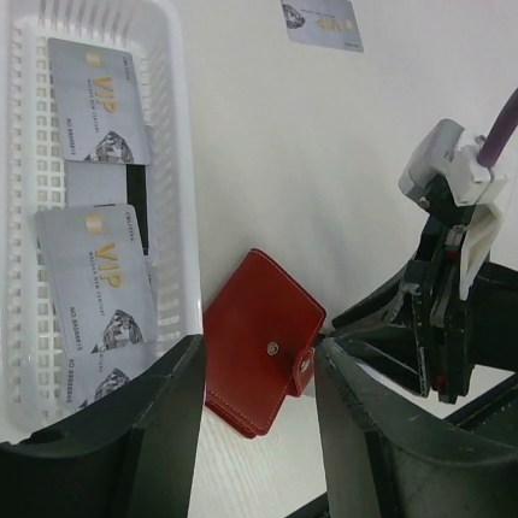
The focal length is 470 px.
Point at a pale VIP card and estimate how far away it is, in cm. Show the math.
Location: (92, 243)
Edge pixels: (83, 207), (112, 349)
Apparent size = √((112 − 83)² + (349 − 207)²) = 145 px
True size ≈ 8.5 cm
Distance = focal length × true size ÷ apparent size = 470 × 8.5 ÷ 145 = 27.6 cm
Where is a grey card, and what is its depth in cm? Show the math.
Location: (94, 78)
Edge pixels: (57, 107), (138, 96)
Apparent size = √((138 − 57)² + (107 − 96)²) = 82 px
True size ≈ 5.3 cm
Distance = focal length × true size ÷ apparent size = 470 × 5.3 ÷ 82 = 30.4 cm
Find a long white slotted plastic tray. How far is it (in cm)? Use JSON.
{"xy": [140, 27], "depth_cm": 31.2}
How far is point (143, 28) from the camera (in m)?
0.312
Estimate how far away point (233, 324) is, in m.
0.304
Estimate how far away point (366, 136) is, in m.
0.419
